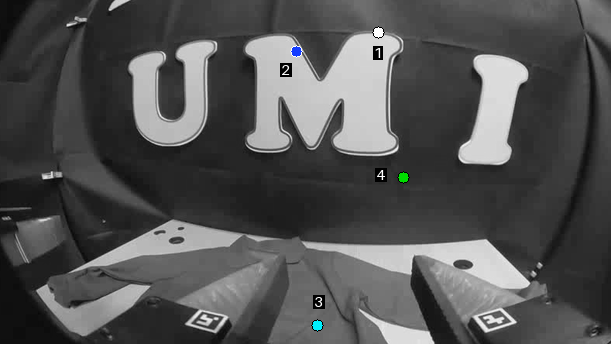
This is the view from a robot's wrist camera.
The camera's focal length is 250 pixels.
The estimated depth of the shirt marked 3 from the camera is 38.1 cm.
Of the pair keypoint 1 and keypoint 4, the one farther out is keypoint 4.
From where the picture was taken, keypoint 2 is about 48.6 cm away.
